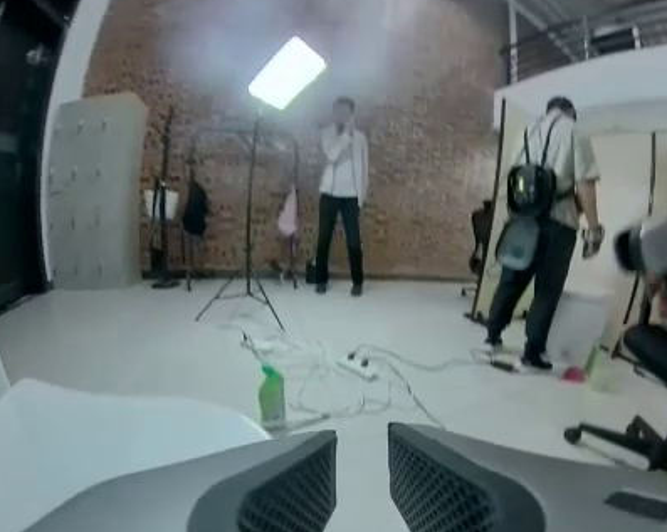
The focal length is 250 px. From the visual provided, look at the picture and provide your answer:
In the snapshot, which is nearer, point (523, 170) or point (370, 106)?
point (523, 170)

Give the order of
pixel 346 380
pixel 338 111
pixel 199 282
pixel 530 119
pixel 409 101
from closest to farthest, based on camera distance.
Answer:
1. pixel 346 380
2. pixel 530 119
3. pixel 338 111
4. pixel 199 282
5. pixel 409 101

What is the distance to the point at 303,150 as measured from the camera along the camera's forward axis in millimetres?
2794

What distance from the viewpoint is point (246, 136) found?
2.62 meters

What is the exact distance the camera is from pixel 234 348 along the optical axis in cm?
127.7

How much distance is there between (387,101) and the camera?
9.539 feet

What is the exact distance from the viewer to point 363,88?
2.81 m

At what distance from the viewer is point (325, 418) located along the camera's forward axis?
0.80m

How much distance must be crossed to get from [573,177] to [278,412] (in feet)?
5.40

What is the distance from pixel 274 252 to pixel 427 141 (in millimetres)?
2435

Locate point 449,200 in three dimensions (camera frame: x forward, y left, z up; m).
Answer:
(3.394, -1.624, 0.974)

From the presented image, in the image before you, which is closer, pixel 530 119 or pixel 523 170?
pixel 523 170

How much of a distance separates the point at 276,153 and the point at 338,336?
2.16 m

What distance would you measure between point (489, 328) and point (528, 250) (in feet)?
1.76

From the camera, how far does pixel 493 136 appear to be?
133.58 inches

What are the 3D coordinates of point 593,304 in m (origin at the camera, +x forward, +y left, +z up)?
(1.073, -1.570, -0.177)

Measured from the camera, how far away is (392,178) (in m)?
3.12

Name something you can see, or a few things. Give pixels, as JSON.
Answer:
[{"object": "lid", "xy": [73, 433]}]
